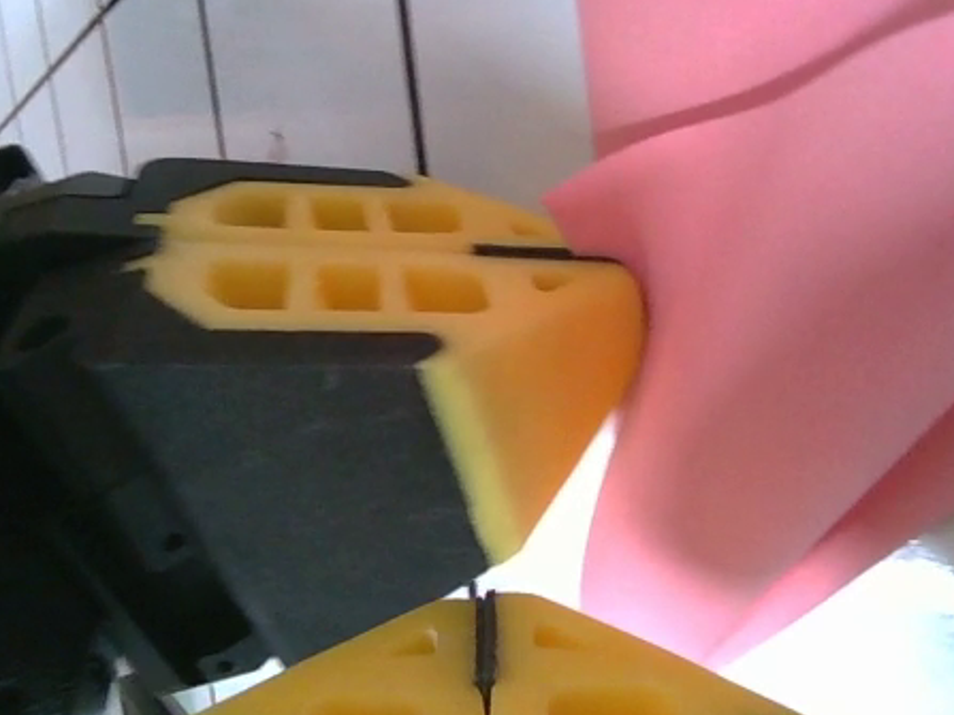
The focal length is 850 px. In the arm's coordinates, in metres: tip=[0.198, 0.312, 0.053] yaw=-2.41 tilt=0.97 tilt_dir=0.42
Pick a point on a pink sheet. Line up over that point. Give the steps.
Pink sheet: at (869, 26)
Where the gripper would land: (725, 541)
Offset right in the image ≈ 0.016 m
Offset up in the image ≈ 0.066 m
Image right, in the arm's axes = (cos(yaw), sin(yaw)) = (cos(-2.41), sin(-2.41)) = (-0.744, -0.668)
Image up, in the arm's axes = (-sin(yaw), cos(yaw)) = (0.668, -0.744)
Move = offset right × image right + offset up × image up = 0.016 × (-0.744, -0.668) + 0.066 × (0.668, -0.744) = (0.032, -0.060) m
Goal = tip + move = (0.198, 0.312) + (0.032, -0.060) = (0.230, 0.252) m
Length of the move = √(0.032² + (-0.060)²) = 0.068 m
Lined up before the move (within 0.02 m)? 0.068 ≥ 0.02, so no
